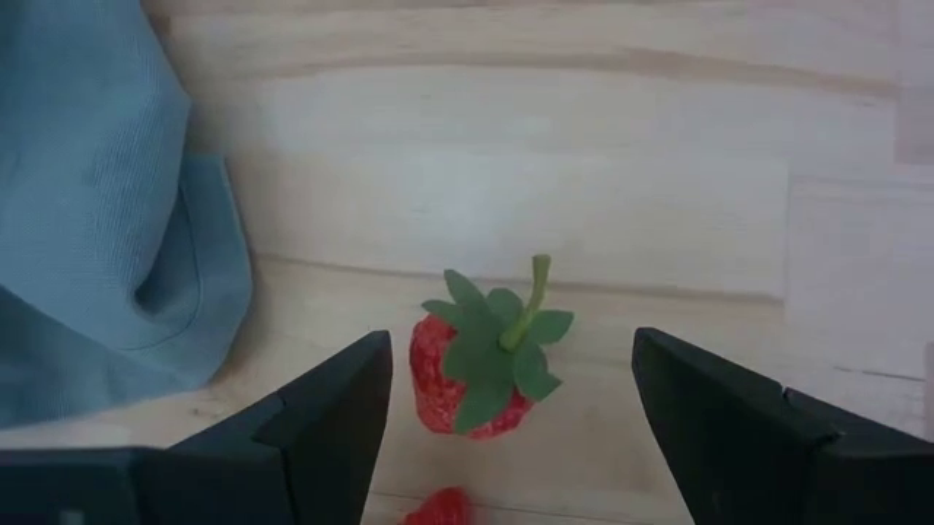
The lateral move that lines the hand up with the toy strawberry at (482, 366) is 0.8 centimetres left.
